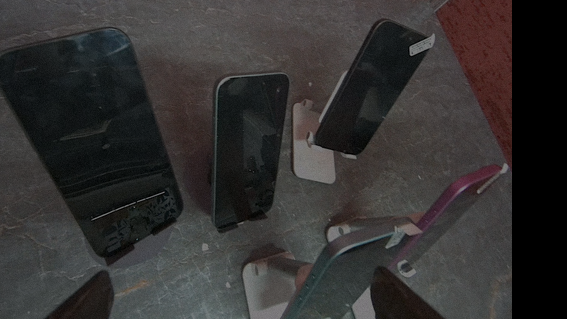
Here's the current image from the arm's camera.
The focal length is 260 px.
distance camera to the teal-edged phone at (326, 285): 17.8 centimetres
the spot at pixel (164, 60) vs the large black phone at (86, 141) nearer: the large black phone at (86, 141)
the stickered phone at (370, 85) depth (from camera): 29.0 centimetres
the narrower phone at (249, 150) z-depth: 23.7 centimetres
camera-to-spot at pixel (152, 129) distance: 18.1 centimetres
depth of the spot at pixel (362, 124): 31.9 centimetres
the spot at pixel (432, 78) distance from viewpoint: 56.9 centimetres
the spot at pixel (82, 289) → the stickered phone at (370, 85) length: 29.9 centimetres
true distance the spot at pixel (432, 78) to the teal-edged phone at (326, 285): 56.8 centimetres
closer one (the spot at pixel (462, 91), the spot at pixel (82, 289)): the spot at pixel (82, 289)
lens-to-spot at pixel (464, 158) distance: 52.0 centimetres
